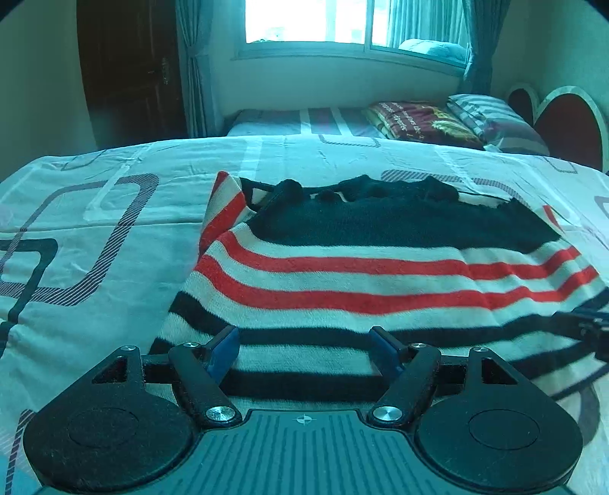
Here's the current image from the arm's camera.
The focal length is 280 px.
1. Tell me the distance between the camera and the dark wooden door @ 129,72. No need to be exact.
132 cm.
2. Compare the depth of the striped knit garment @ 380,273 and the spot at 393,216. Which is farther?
The spot at 393,216.
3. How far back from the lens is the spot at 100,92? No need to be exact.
136 cm.
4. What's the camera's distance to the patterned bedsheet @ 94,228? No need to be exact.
28 cm.
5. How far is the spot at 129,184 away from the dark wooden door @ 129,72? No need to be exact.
176 cm.
